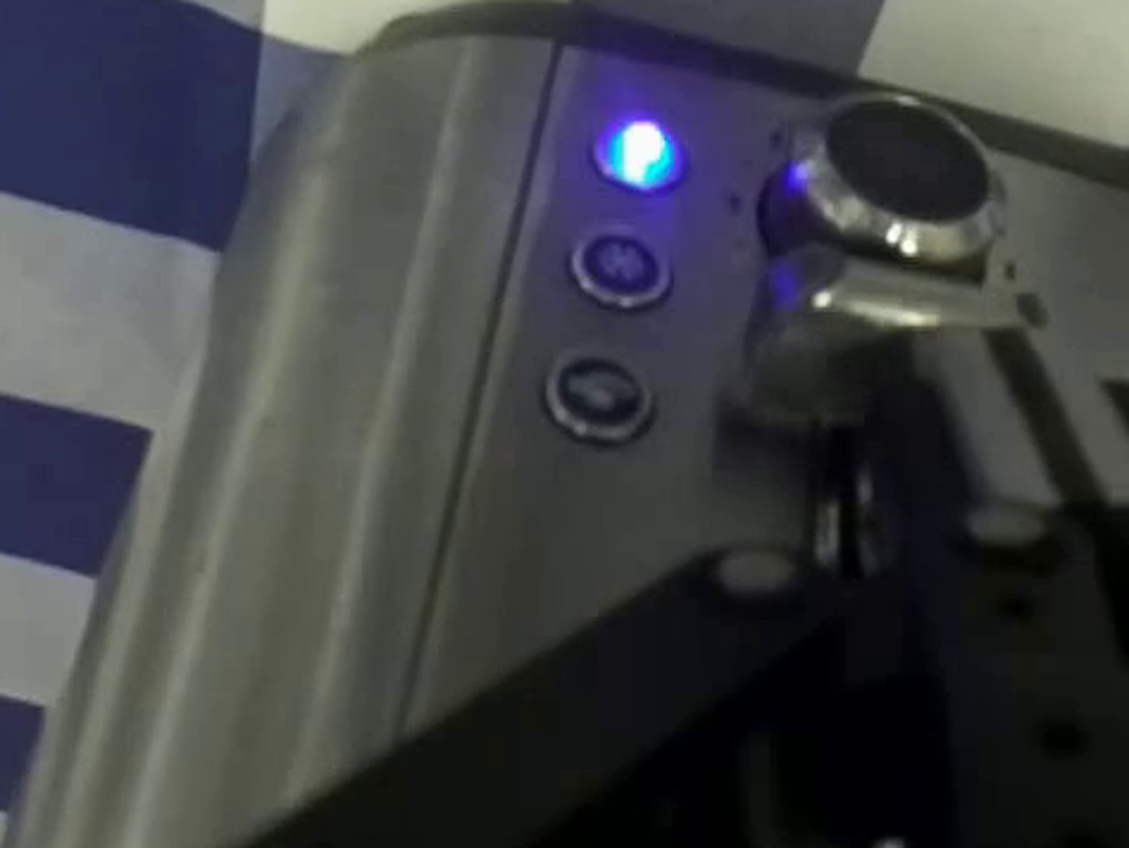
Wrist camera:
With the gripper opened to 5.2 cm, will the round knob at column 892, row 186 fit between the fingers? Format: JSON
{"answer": true}
